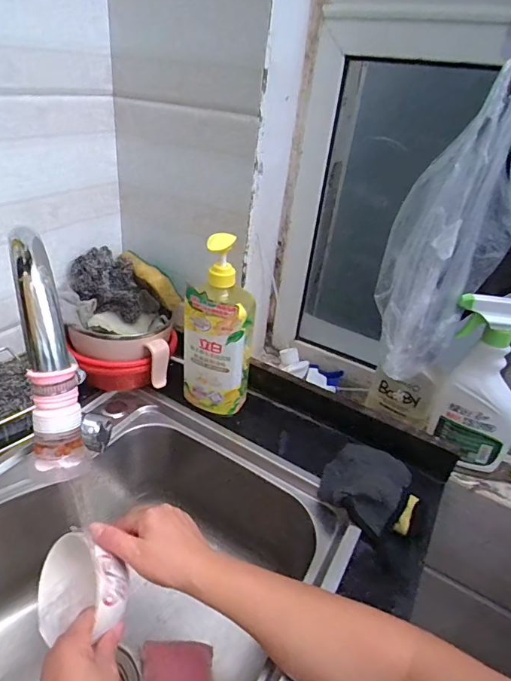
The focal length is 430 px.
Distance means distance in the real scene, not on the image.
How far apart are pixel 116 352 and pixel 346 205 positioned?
0.918m

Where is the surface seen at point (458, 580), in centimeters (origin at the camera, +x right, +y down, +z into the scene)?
(31.2, 36.9, 68.8)

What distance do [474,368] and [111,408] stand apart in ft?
1.667

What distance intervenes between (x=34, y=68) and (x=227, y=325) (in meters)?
0.399

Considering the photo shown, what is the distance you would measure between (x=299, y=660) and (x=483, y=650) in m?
0.518

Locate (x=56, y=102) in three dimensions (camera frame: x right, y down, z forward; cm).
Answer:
(-26.4, -31.7, 54.4)

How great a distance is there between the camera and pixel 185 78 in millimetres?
538

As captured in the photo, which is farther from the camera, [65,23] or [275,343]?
[275,343]

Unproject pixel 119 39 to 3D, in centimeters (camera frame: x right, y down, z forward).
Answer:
(-18.7, -41.3, 56.5)

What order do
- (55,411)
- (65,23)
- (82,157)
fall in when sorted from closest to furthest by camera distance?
1. (55,411)
2. (65,23)
3. (82,157)

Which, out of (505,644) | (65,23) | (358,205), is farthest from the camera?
(358,205)

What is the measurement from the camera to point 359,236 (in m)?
1.310

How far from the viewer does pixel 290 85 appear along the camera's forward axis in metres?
0.554

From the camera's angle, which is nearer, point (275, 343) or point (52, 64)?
point (52, 64)

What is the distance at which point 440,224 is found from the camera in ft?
1.653

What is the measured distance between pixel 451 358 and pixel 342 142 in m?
0.857

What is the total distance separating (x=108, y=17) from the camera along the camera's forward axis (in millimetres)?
560

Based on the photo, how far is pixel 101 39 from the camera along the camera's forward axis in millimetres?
570

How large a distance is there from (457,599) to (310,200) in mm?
662

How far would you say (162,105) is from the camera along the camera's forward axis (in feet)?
1.868

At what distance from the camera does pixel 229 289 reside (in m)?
0.572

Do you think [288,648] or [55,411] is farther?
[288,648]

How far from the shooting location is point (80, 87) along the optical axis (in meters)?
0.568
